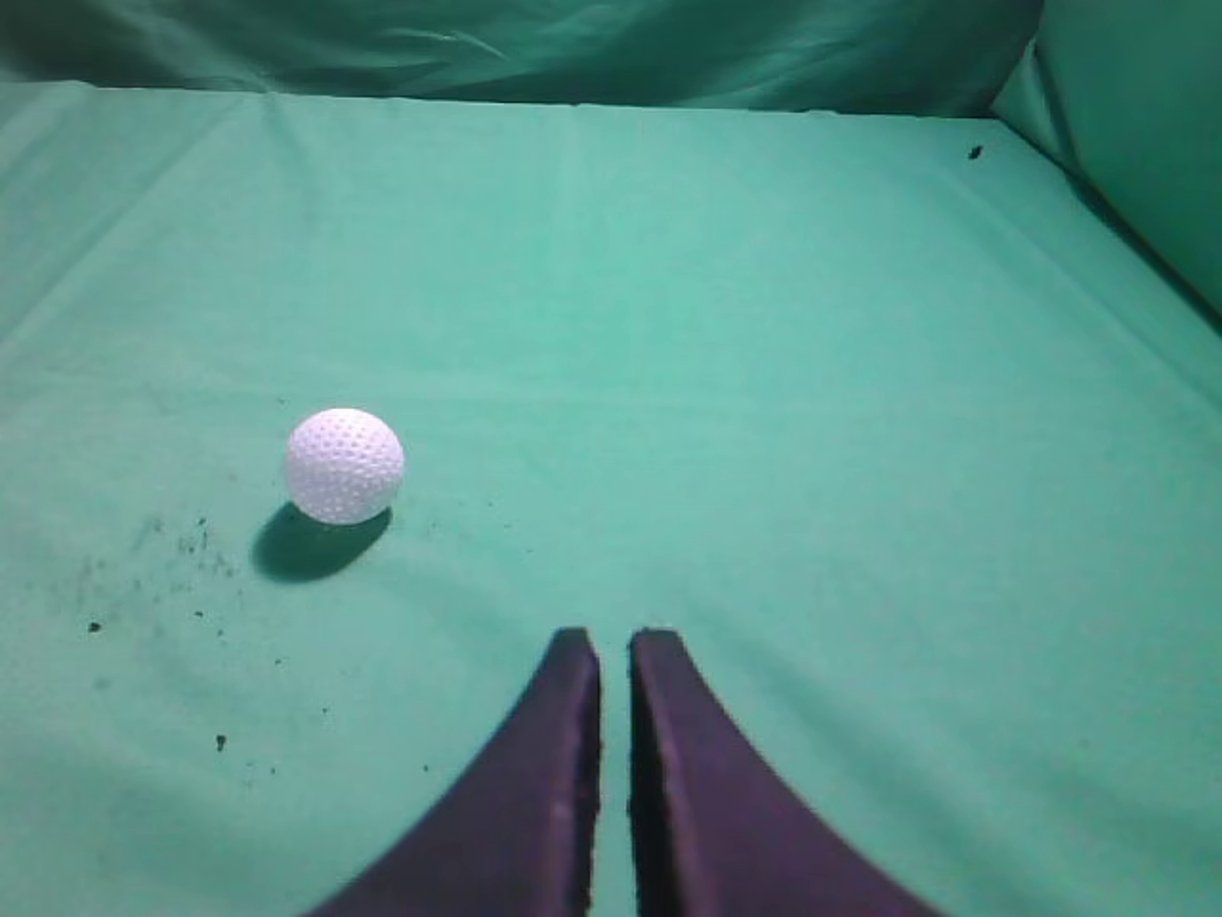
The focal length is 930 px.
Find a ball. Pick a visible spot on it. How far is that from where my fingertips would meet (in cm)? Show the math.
Where the fingertips would meet: at (606, 620), depth: about 12.1 cm
Ball: at (346, 457), depth: about 30.8 cm
Ahead = object depth - fingertip depth = 30.8 - 12.1 = 18.7 cm
Right of the fingertips: about -8.7 cm
Down from the fingertips: about -1.4 cm
Total distance = sqrt(ahead^2 + right^2 + down^2) = sqrt(18.7^2 + (-8.7)^2 + (-1.4)^2) = 20.7 cm
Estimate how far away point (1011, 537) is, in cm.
33.3
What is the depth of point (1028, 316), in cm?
45.9
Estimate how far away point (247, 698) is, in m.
0.273
